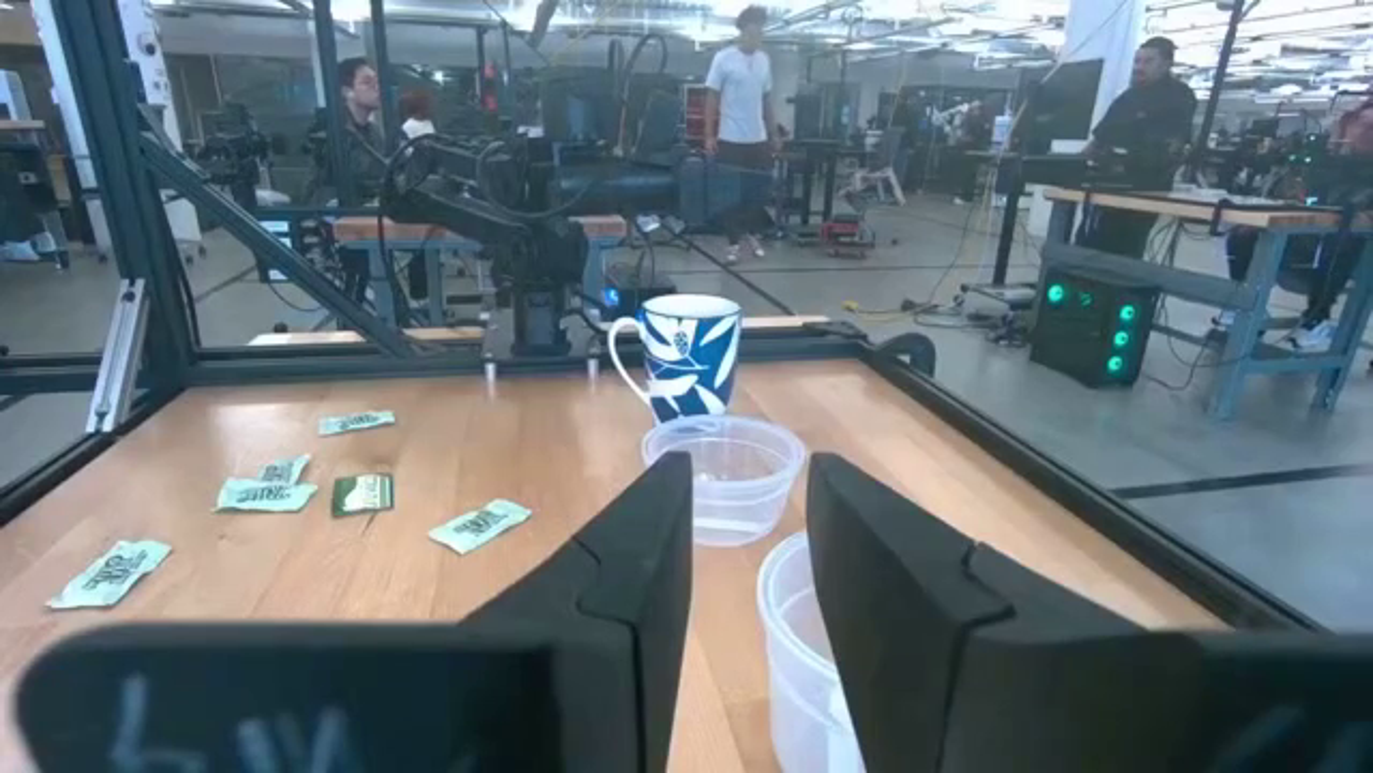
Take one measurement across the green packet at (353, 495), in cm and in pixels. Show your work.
Physical span ~ 3.8 cm
Endpoints: (333, 498), (390, 490)
Apparent span = sqrt((390 - 333)**2 + (498 - 490)**2) = 58 px
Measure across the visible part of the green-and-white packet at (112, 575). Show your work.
Physical span ~ 5.5 cm
Endpoints: (76, 606), (155, 541)
Apparent span = sqrt((155 - 76)**2 + (606 - 541)**2) = 102 px
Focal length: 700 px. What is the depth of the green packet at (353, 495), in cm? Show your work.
Depth = focal length * physical span / apparent span = 700 * 3.8 / 58 = 45.9 cm
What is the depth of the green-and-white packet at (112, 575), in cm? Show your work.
Depth = focal length * physical span / apparent span = 700 * 5.5 / 102 = 37.7 cm
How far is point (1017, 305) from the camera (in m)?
3.90
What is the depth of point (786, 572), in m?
0.28
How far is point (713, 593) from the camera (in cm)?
39.9
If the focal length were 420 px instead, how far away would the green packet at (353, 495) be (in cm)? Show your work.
Depth = focal length * physical span / apparent span = 420 * 3.8 / 58 = 27.5 cm
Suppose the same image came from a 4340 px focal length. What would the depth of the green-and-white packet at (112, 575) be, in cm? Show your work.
Depth = focal length * physical span / apparent span = 4340 * 5.5 / 102 = 234.0 cm
